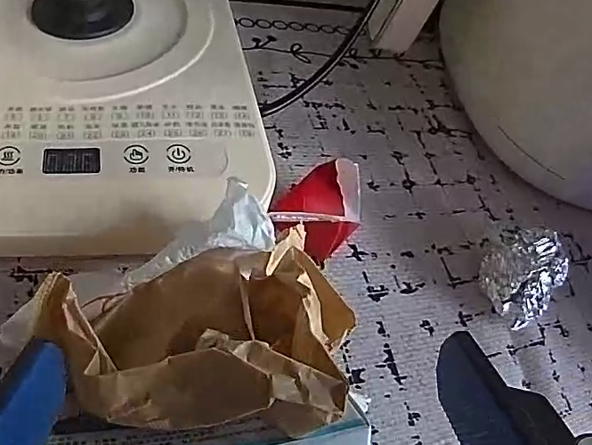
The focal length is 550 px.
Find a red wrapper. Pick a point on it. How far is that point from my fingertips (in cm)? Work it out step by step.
Where the fingertips would meet: pixel (246, 339), depth: about 13.1 cm
Red wrapper: pixel (324, 209), depth: about 25.3 cm
Ahead = object depth - fingertip depth = 25.3 - 13.1 = 12.2 cm
Right of the fingertips: about 3.6 cm
Down from the fingertips: about -2.9 cm
Straight-line distance = sqrt(ahead^2 + right^2 + down^2) = sqrt(12.2^2 + 3.6^2 + (-2.9)^2) = 13.0 cm
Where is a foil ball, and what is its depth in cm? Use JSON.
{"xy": [523, 269], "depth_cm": 21.9}
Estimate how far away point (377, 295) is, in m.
0.241
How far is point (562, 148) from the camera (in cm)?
27.3
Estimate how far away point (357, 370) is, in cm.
21.5
